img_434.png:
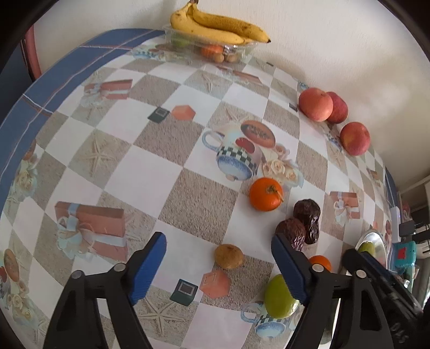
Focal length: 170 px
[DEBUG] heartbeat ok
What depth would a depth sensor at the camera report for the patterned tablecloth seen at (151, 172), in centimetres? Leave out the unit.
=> 16.2
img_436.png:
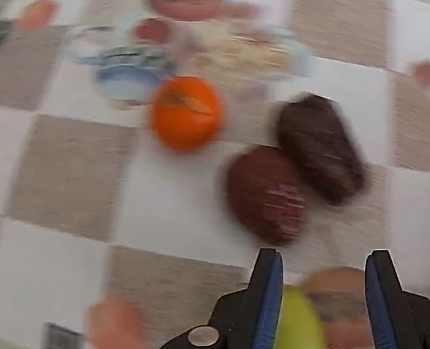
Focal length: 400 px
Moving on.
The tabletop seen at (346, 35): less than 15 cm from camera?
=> no
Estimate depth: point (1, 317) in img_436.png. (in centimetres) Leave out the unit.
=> 17.8
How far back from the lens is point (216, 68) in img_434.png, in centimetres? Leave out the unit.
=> 25.0
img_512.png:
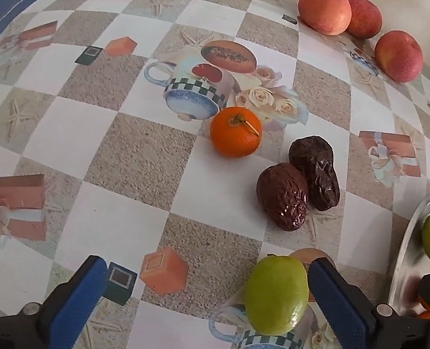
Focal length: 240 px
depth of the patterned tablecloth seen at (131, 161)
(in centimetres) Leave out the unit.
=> 16.5
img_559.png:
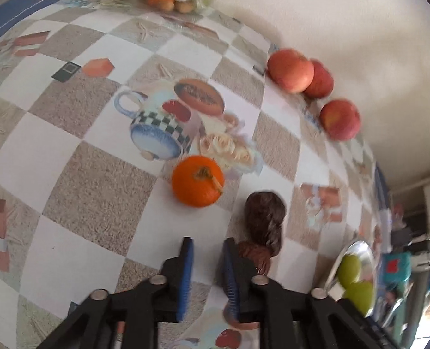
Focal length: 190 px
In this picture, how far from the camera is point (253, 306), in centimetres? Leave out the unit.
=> 6.4
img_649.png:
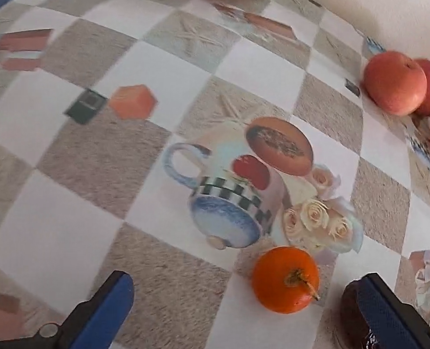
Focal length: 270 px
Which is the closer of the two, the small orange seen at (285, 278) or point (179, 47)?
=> small orange seen at (285, 278)
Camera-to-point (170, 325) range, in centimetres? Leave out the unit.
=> 12.3
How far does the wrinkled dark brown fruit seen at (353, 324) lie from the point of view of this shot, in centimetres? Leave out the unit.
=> 13.1
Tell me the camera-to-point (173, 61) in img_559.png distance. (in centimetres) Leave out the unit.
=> 17.9
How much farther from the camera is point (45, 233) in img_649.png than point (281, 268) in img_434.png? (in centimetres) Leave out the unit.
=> 3.0
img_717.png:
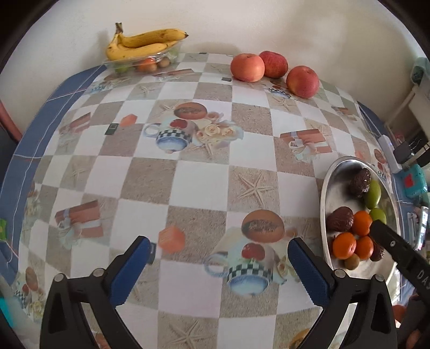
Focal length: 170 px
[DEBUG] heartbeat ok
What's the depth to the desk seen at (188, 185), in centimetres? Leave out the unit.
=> 19.6
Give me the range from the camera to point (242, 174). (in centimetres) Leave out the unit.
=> 20.8
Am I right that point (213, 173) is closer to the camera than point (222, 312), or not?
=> no
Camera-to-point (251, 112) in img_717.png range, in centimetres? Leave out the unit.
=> 24.9
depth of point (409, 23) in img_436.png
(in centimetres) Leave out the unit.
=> 22.4
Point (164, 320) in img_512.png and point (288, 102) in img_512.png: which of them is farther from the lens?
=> point (288, 102) in img_512.png
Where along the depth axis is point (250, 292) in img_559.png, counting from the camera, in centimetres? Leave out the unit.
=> 7.2
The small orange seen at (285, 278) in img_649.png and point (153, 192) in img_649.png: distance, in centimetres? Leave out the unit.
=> 8.5
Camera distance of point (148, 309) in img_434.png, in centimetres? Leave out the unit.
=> 11.7
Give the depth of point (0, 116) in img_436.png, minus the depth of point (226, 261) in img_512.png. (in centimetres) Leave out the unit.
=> 6.6
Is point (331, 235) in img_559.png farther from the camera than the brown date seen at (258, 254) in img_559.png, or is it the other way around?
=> point (331, 235) in img_559.png
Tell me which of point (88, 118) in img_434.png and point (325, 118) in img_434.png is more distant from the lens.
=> point (325, 118) in img_434.png
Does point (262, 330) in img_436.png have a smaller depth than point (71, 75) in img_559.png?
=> yes
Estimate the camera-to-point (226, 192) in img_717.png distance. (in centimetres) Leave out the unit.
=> 19.7
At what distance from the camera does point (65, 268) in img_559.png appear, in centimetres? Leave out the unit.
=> 8.5
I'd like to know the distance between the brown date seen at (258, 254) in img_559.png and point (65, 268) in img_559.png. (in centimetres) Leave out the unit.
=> 13.4
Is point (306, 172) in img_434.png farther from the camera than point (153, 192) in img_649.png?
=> yes
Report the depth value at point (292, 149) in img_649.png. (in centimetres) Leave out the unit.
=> 18.5
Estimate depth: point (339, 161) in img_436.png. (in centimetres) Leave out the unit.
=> 17.4
